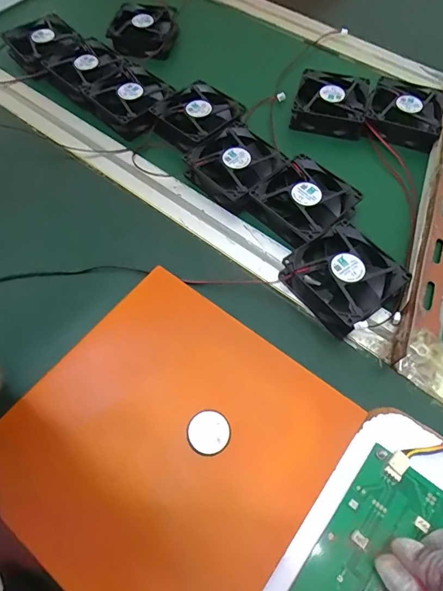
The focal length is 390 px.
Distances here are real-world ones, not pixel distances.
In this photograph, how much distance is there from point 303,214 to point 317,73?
210 millimetres

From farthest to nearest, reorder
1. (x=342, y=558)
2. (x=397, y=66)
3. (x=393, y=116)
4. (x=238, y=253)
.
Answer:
(x=397, y=66) → (x=393, y=116) → (x=238, y=253) → (x=342, y=558)

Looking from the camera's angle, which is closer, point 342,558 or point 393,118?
point 342,558

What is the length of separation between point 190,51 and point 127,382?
0.46 metres

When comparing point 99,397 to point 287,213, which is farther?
point 287,213

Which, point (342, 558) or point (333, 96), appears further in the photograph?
point (333, 96)

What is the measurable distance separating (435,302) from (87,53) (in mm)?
489

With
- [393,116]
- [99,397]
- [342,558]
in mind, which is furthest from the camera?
[393,116]

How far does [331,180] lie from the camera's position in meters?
0.38

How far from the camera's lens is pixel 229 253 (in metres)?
0.36

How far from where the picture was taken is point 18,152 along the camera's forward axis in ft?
1.45

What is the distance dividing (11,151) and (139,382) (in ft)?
1.08

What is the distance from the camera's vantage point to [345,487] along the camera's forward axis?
0.847 ft

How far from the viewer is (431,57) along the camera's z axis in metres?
0.87

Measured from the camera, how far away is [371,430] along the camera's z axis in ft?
0.90

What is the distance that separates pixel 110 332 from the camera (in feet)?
0.99

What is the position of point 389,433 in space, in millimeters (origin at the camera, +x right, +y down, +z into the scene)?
(117, 97, 273)

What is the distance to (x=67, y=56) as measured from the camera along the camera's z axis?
1.609 ft

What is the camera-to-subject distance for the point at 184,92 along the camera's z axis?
446 millimetres

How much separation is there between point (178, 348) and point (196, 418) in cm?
5.3

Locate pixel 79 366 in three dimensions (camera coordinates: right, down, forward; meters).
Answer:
(-0.106, 0.053, 0.292)

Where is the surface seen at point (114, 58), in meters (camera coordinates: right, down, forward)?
(-0.128, -0.283, 0.467)

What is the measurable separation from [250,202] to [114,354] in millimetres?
206
